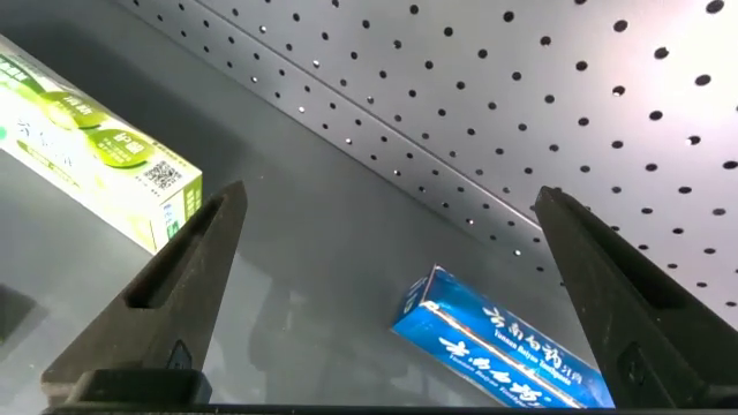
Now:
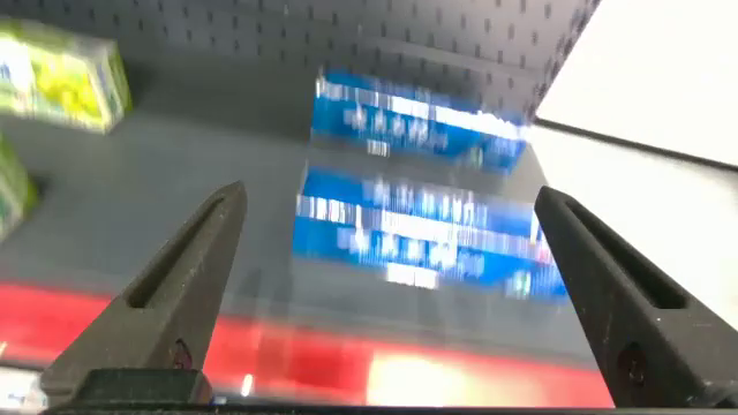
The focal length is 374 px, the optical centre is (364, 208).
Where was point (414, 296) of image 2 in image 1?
out of view
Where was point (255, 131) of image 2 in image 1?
[323, 311]
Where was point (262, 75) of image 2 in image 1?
[359, 214]
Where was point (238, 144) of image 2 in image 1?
[297, 329]
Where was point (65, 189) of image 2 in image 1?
hidden
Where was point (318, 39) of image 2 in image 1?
[439, 192]
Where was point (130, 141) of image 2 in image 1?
hidden
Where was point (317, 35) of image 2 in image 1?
[440, 188]
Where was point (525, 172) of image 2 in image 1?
out of view
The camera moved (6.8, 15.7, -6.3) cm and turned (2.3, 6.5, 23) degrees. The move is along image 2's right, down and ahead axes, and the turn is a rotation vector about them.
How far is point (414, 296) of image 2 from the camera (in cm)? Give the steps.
Same point in image 1: out of view, so can't triangulate
Depth by eye ≈ 23.1 cm
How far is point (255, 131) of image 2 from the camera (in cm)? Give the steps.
Same point in image 1: (323, 311)
Lens distortion: small
Corrected for the turn = (323, 311) rotated by (-2.3, -6.5, -23) degrees = (328, 345)
Parallax in y = 345 - 131 = 214 px
Pixels from centre = 345 - 208 = 137 px
Depth = (focal length · move down - pixels from centre · move ahead) / parallax = (374 · 15.7 - 137 · (-6.3)) / 214 = (5871.8 - (-863.1)) / 214 = 6734.9 / 214 = 31.5 cm
